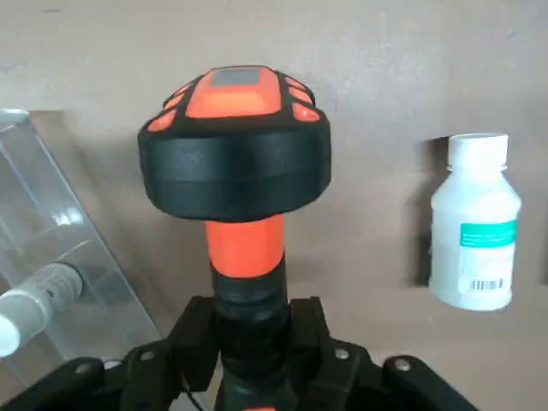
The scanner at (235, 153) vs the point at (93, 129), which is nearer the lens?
Looks like the scanner at (235, 153).
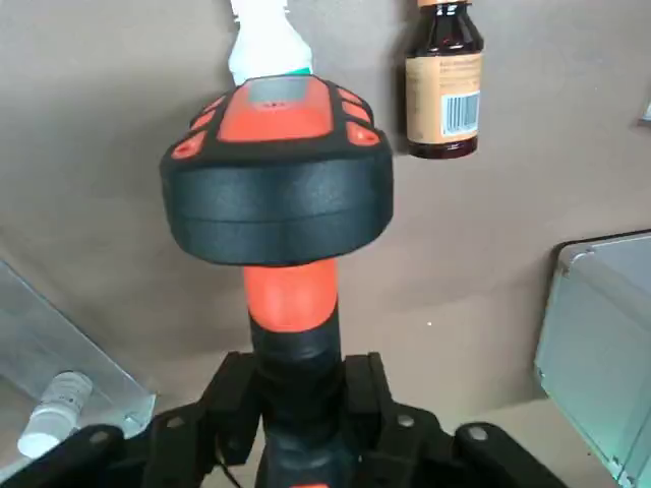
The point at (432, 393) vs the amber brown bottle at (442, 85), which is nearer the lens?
Looks like the amber brown bottle at (442, 85).
